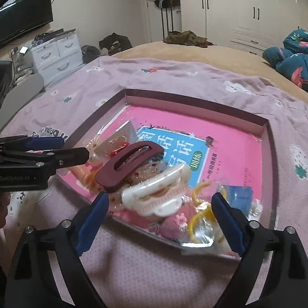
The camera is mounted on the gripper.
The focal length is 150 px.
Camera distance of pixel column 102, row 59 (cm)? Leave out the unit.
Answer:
61.7
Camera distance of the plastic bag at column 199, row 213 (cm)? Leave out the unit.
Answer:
12.1
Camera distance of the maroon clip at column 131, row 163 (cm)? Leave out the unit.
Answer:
16.9
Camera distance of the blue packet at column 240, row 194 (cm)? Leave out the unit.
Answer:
12.8
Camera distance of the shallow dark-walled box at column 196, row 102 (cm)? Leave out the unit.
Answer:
24.9
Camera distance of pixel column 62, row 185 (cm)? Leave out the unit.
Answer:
19.7
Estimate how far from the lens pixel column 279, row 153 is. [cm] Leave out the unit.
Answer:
18.1
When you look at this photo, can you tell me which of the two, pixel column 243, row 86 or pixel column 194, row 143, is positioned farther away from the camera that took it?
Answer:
pixel column 243, row 86
